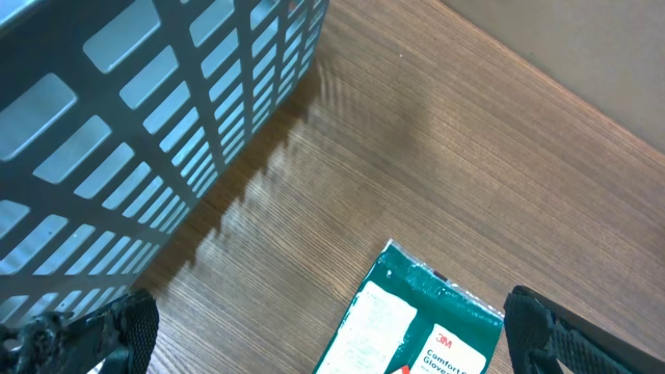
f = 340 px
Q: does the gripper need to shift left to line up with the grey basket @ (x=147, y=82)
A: yes
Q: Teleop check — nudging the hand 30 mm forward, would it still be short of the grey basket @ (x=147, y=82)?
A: yes
